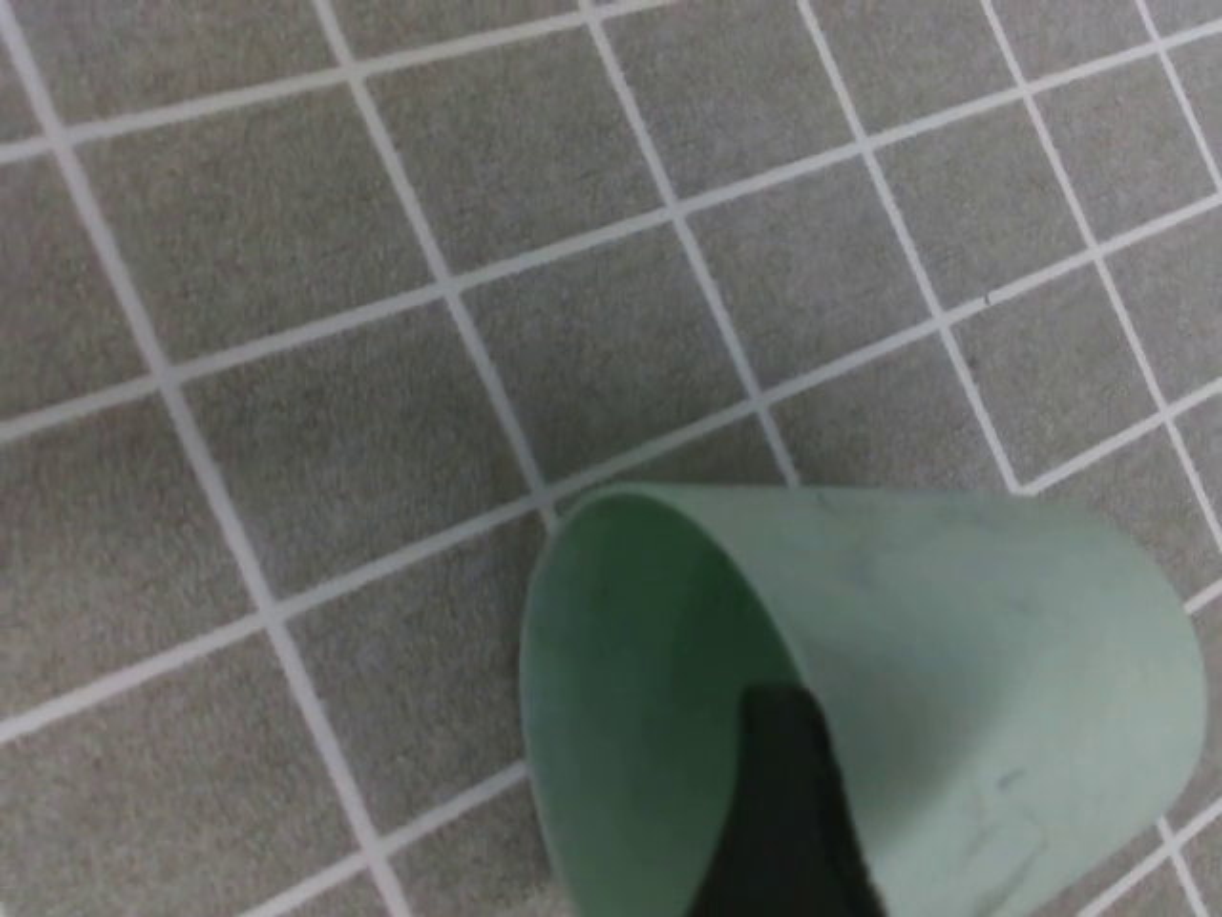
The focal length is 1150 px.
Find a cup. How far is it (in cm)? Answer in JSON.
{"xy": [955, 631], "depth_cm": 14.9}
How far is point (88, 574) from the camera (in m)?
0.20
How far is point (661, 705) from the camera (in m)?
0.22
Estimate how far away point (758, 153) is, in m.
0.28
